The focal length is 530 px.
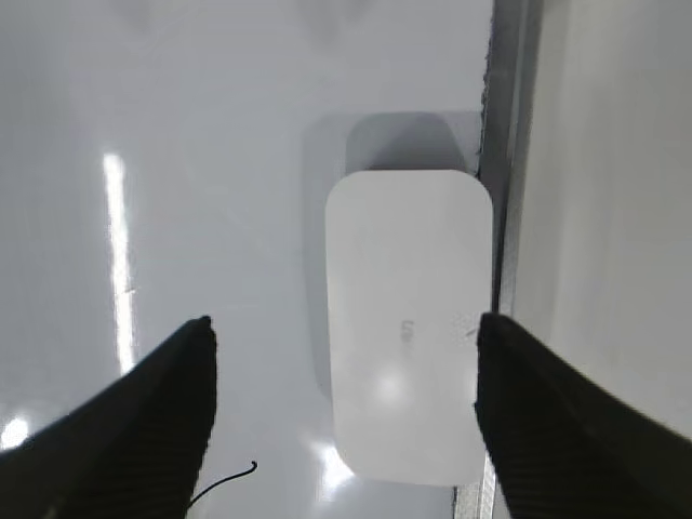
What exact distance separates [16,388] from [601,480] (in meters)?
0.292

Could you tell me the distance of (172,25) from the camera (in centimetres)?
21.0

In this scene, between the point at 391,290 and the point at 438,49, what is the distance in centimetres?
9.3

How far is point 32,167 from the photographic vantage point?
0.781ft

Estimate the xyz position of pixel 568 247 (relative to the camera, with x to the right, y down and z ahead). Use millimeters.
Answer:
(89, 3, 215)

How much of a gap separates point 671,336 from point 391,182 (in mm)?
134

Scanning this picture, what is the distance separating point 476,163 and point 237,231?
10.4 cm

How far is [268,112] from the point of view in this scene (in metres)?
0.214

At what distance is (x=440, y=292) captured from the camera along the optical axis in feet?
0.668

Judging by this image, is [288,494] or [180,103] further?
[288,494]

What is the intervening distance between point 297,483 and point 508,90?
205mm

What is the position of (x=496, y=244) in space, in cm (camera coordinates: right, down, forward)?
(6.1, 0.2, 21.8)

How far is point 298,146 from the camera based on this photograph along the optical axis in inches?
8.50

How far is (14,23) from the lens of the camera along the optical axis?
0.724 feet

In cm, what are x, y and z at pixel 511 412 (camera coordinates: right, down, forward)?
(3.1, 3.2, 10.0)

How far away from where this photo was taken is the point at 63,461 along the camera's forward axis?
0.223 ft

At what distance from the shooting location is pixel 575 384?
8.7 centimetres

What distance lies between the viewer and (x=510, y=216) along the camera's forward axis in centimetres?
21.3

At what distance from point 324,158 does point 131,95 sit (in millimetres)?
85

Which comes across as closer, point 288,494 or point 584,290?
point 584,290

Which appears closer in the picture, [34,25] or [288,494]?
[34,25]
